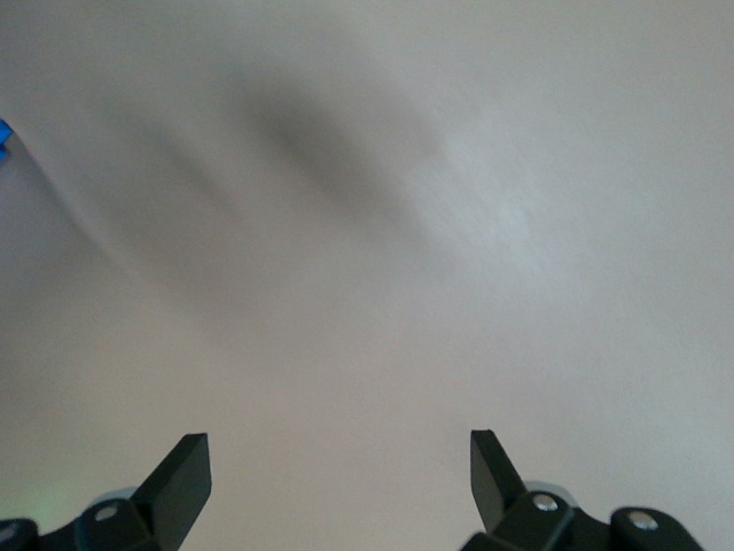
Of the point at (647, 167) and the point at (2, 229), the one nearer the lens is the point at (647, 167).
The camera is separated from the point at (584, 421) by 41.9 centimetres.
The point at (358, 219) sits 38.5 centimetres from the camera.
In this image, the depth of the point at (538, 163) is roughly 35.6 centimetres.
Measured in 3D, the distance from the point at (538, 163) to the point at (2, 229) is 49.4 centimetres.
